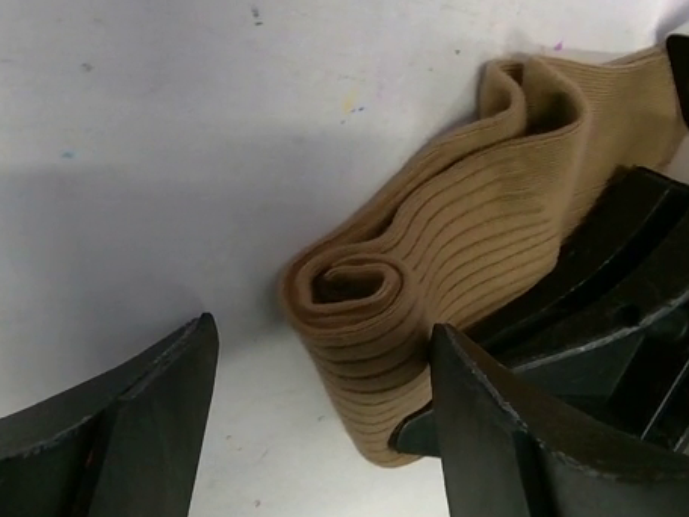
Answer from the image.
**Question:** Depth to the spot at pixel (77,100), please.
a: 7.1 cm
b: 17.4 cm
c: 11.1 cm
d: 27.4 cm
**Answer:** c

**Question:** Let me know whether the spot at pixel (401,410) is farther from the camera than 30 cm.
a: No
b: Yes
**Answer:** a

**Question:** Hey, which is nearer the camera, the spot at pixel (555,390) or the spot at pixel (333,499)?
a: the spot at pixel (333,499)
b: the spot at pixel (555,390)
**Answer:** b

**Question:** Looking at this photo, what's the depth of the spot at pixel (327,239)?
a: 7.9 cm
b: 11.2 cm
c: 15.8 cm
d: 5.6 cm
**Answer:** c

**Question:** How far is the spot at pixel (528,307) from me, looking through this camera?
a: 18.9 cm
b: 31.3 cm
**Answer:** a

**Question:** depth from camera for the spot at pixel (50,513)
a: 6.8 cm
b: 3.4 cm
c: 1.7 cm
**Answer:** a

**Question:** Distance between the spot at pixel (50,513) and the spot at pixel (528,307) please
a: 4.9 cm
b: 8.7 cm
c: 15.3 cm
d: 27.1 cm
**Answer:** c

